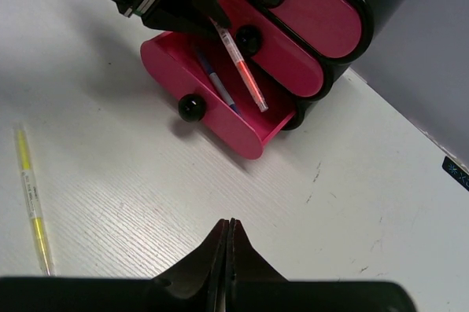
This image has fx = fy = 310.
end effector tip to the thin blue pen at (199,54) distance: 30.7 centimeters
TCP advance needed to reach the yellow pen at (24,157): 12.5 centimeters
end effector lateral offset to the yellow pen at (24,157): 20.1 centimeters to the left
